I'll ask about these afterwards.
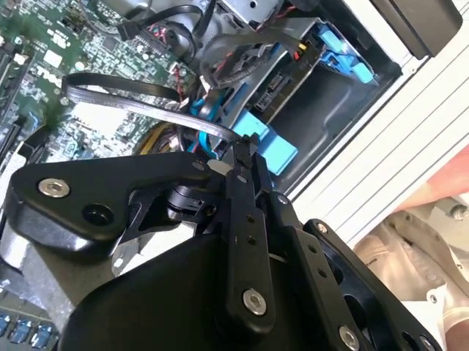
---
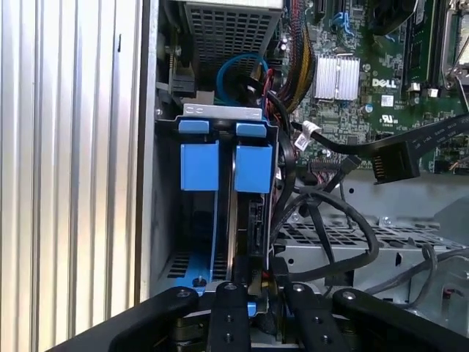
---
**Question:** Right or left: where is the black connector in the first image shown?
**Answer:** left

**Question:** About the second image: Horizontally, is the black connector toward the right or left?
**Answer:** right

